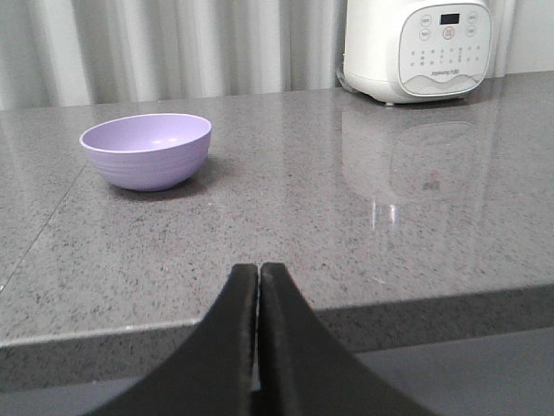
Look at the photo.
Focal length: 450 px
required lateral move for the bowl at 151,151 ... Left.
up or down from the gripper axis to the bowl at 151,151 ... Down.
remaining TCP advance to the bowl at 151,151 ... 30 cm.
